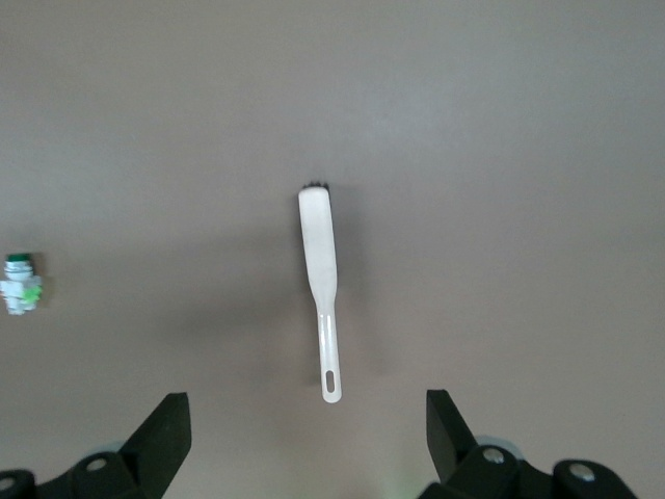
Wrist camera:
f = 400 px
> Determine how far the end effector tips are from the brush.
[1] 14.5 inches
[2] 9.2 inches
[1]
